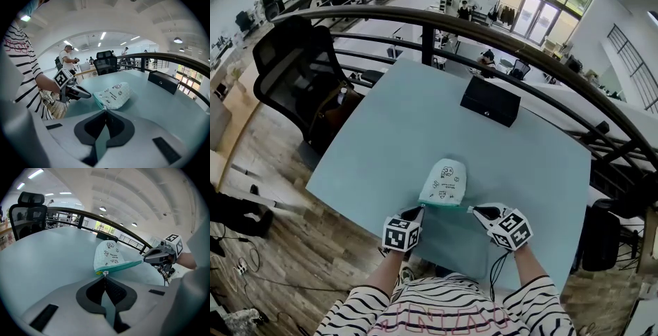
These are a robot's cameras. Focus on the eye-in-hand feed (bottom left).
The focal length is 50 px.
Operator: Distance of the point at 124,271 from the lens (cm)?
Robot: 21.1 cm
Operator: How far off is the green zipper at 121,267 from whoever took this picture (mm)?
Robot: 145 mm
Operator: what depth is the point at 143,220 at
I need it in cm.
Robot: 389.5 cm
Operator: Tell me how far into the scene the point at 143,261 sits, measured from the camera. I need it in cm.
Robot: 16.9 cm
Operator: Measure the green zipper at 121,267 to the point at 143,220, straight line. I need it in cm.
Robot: 635.1 cm
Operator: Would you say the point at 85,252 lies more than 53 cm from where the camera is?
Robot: No
